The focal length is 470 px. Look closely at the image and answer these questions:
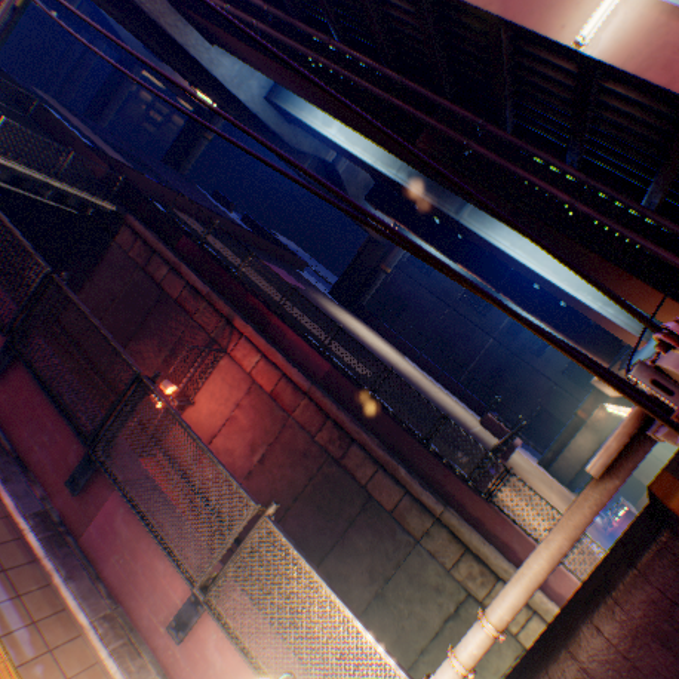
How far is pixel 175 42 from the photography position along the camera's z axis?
16.8 meters

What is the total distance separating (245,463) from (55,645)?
1283 centimetres

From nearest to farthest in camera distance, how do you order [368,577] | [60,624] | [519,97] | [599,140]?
[60,624], [599,140], [519,97], [368,577]

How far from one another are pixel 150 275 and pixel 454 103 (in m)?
15.1

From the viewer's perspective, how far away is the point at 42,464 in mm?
6898

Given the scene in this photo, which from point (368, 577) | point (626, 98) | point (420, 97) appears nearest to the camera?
point (626, 98)

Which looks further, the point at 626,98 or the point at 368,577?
the point at 368,577

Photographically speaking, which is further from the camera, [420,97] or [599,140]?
[420,97]

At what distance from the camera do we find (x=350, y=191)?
94.7 feet

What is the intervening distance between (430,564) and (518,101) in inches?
516

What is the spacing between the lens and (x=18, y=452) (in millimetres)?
7095

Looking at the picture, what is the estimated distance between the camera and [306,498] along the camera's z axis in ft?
55.3

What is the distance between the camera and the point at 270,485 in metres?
17.5

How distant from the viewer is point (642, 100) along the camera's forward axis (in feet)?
22.4

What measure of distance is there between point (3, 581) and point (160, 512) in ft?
5.11

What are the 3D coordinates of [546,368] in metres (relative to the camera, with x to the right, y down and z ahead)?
(19.92, 2.74, 43.69)

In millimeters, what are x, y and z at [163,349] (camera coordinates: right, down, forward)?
(-7046, 336, 20375)

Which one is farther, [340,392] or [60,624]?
[340,392]

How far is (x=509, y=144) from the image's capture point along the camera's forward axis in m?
9.90

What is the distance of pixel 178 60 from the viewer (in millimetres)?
18349

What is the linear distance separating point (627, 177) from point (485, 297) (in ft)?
28.9

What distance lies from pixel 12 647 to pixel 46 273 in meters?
4.43

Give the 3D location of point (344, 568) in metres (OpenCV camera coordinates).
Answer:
(0.27, 7.46, 16.03)
